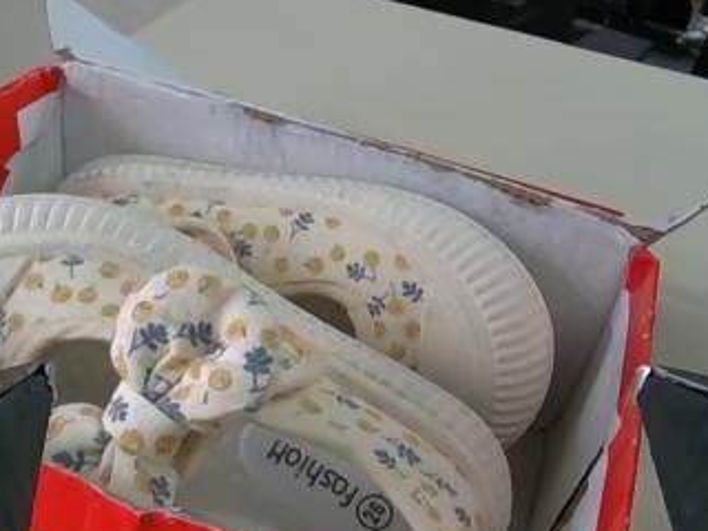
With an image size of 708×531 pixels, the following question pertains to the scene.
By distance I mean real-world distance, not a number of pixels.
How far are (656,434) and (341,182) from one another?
0.538 ft

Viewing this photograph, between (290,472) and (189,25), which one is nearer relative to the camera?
(290,472)

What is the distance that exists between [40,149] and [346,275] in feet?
0.34

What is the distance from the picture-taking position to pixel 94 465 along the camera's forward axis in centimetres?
17.3

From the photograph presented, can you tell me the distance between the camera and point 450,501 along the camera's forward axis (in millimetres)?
185

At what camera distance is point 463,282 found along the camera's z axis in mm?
237

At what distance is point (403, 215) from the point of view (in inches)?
9.63

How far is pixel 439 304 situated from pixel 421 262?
0.041 ft

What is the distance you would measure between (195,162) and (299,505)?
12.3cm

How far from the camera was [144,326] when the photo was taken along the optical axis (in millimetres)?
183

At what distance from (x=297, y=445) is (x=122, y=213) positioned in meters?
0.07

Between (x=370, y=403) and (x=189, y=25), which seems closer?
(x=370, y=403)

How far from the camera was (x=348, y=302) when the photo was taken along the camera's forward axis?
23.7 cm

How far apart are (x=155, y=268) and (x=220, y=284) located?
2.6 centimetres

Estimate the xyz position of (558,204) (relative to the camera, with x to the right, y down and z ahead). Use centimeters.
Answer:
(5.5, -1.6, 24.8)

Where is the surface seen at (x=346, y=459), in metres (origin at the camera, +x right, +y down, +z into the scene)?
(-0.002, 0.041, 0.184)

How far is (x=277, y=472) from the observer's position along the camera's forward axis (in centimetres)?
18.7

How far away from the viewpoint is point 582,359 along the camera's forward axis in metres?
0.26

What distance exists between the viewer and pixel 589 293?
0.822 ft

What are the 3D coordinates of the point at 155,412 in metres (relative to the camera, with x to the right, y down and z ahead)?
(-0.041, 0.031, 0.176)
